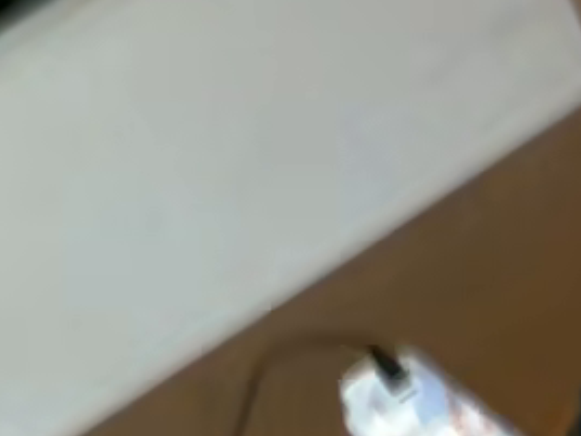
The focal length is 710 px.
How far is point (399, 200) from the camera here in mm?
780

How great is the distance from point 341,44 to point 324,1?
0.151ft

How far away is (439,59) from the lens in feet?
2.460

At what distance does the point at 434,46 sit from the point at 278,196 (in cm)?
22.1

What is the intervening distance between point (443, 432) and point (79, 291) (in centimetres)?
37.7

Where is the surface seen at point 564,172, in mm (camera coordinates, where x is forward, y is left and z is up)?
(723, -262, 44)

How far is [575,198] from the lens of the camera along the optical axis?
0.679m

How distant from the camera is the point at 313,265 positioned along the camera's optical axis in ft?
2.508

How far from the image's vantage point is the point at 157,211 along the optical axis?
2.263ft

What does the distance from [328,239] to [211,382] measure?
19.6 cm

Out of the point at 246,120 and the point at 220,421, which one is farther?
the point at 246,120

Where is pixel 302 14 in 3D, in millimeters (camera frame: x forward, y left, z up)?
(688, -9, 198)

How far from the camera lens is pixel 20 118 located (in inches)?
24.49

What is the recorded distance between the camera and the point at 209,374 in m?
0.704

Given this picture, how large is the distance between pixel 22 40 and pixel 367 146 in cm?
35.9

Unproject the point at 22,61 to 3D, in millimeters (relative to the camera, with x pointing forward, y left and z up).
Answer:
(611, 243, 142)

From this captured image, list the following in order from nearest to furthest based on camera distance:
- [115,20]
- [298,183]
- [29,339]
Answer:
1. [115,20]
2. [29,339]
3. [298,183]

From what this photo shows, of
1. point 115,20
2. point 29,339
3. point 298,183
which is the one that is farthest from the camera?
point 298,183

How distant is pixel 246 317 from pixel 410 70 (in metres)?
0.309

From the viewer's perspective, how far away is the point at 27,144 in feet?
2.067

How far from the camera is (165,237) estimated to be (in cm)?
70.0

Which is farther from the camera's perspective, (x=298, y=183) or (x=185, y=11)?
(x=298, y=183)

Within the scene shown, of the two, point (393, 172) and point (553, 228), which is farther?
point (393, 172)
